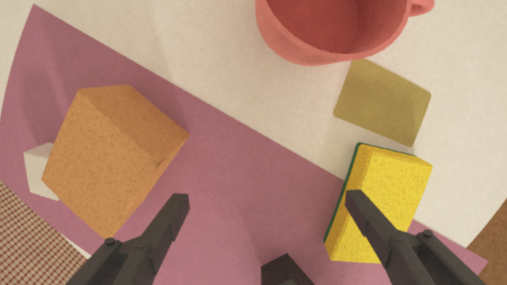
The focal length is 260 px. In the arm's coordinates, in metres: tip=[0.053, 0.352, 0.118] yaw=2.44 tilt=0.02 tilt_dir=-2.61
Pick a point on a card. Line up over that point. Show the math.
Card: at (382, 102)
Spot straight below the gripper: (264, 162)
Gap right in the image ≈ 0.101 m
Gap up in the image ≈ 0.048 m
Image right, in the arm's axes = (cos(yaw), sin(yaw)) = (cos(2.44), sin(2.44)) = (-0.764, 0.645)
Image up, in the arm's axes = (-sin(yaw), cos(yaw)) = (-0.645, -0.764)
Move = gap right × image right + gap up × image up = 0.101 × (-0.764, 0.645) + 0.048 × (-0.645, -0.764) = (-0.108, 0.028) m
Goal = tip + move = (0.053, 0.352) + (-0.108, 0.028) = (-0.055, 0.380) m
Length of the move = √((-0.108)² + 0.028²) = 0.112 m
Lined up already (within 0.02 m)? 0.112 ≥ 0.02, so no
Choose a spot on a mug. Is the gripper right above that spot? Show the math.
Mug: at (333, 1)
Spot straight below the gripper: (264, 162)
Gap right in the image ≈ 0.057 m
Gap up in the image ≈ 0.129 m
Image right, in the arm's axes = (cos(yaw), sin(yaw)) = (cos(2.44), sin(2.44)) = (-0.764, 0.645)
Image up, in the arm's axes = (-sin(yaw), cos(yaw)) = (-0.645, -0.764)
Move = gap right × image right + gap up × image up = 0.057 × (-0.764, 0.645) + 0.129 × (-0.645, -0.764) = (-0.127, -0.062) m
Goal = tip + move = (0.053, 0.352) + (-0.127, -0.062) = (-0.074, 0.290) m
Length of the move = √((-0.127)² + (-0.062)²) = 0.141 m
Lined up (within 0.02 m)? 0.141 ≥ 0.02, so no
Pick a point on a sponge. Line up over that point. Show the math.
Sponge: at (386, 189)
Spot straight below the gripper: (264, 162)
Gap right in the image ≈ 0.095 m
Gap up in the image ≈ -0.017 m
Image right, in the arm's axes = (cos(yaw), sin(yaw)) = (cos(2.44), sin(2.44)) = (-0.764, 0.645)
Image up, in the arm's axes = (-sin(yaw), cos(yaw)) = (-0.645, -0.764)
Move = gap right × image right + gap up × image up = 0.095 × (-0.764, 0.645) + (-0.017) × (-0.645, -0.764) = (-0.062, 0.074) m
Goal = tip + move = (0.053, 0.352) + (-0.062, 0.074) = (-0.009, 0.426) m
Length of the move = √((-0.062)² + 0.074²) = 0.097 m
Lined up already (within 0.02 m)? 0.097 ≥ 0.02, so no
